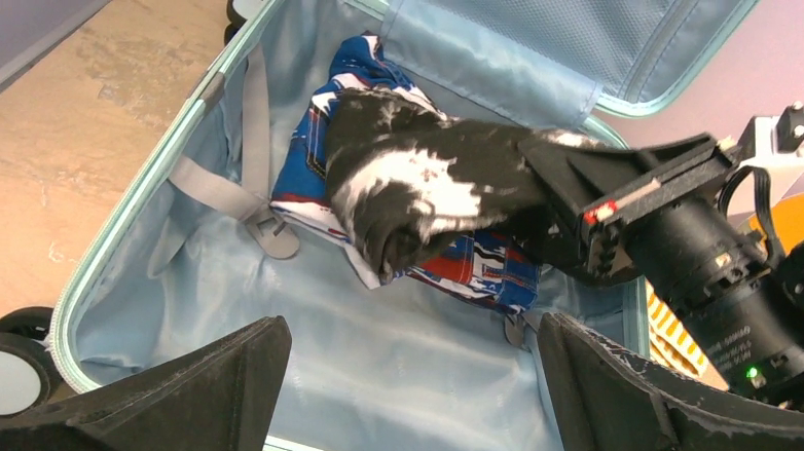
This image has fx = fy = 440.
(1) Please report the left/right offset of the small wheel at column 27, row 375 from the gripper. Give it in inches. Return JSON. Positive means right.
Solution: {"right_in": -9.3}
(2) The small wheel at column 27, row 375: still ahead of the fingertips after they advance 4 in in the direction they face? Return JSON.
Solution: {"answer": false}
